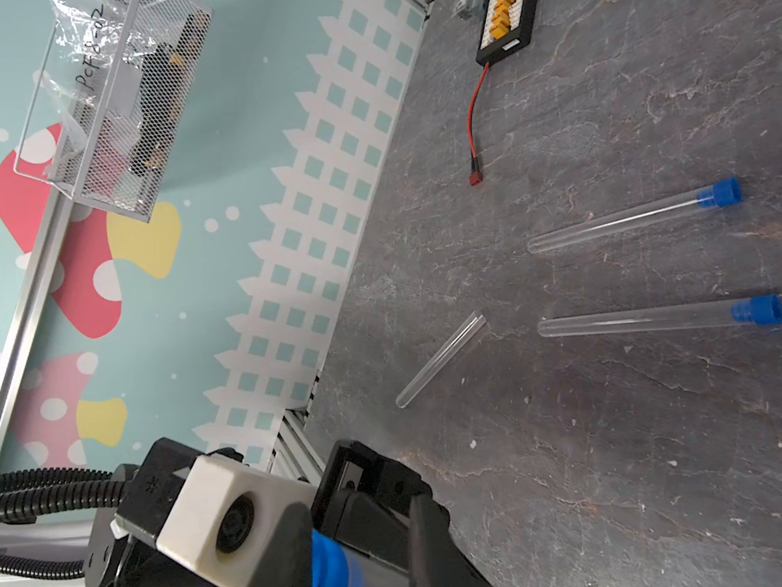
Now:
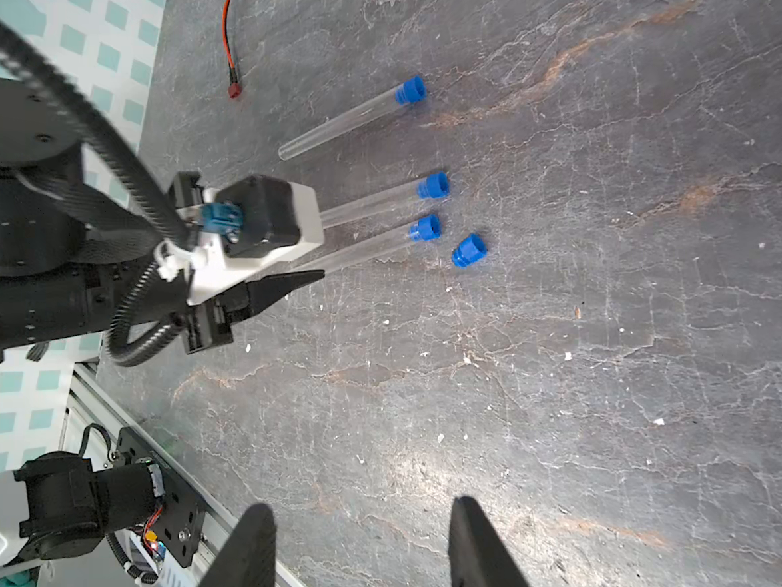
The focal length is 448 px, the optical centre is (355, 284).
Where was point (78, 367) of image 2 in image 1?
[288, 414]
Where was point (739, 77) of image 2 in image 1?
out of view
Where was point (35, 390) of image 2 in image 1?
[254, 426]
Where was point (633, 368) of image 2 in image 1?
out of view
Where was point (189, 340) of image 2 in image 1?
moved
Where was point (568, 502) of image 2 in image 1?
out of view
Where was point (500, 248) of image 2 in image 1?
out of view
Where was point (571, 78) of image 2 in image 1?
out of view
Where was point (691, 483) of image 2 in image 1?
out of view
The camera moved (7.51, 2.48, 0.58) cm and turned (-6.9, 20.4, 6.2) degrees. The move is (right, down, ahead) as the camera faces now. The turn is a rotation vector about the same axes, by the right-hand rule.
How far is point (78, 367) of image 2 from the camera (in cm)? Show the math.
Match in image 1: (288, 414)
Lens distortion: small, but non-square pixels can throw off triangulation
Depth by eye ≈ 72.8 cm
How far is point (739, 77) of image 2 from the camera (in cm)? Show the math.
Match in image 1: out of view, so can't triangulate
Depth by eye ≈ 22.9 cm
